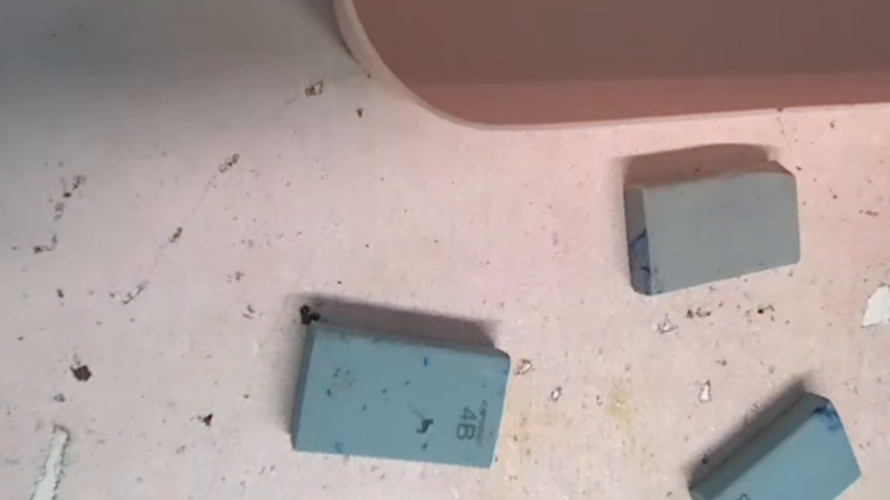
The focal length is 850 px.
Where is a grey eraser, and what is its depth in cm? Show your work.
Position in the image: (716, 220)
Edges: (706, 179), (719, 278)
Size in pixels = sqrt((719 - 706)^2 + (278 - 179)^2) = 100 px
Real size: about 2.3 cm
Distance from the camera = focal length * real size / size in pixels = 850 * 2.3 / 100 = 19.5 cm
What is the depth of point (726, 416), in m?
0.226
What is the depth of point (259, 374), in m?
0.178
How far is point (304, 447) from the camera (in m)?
0.177
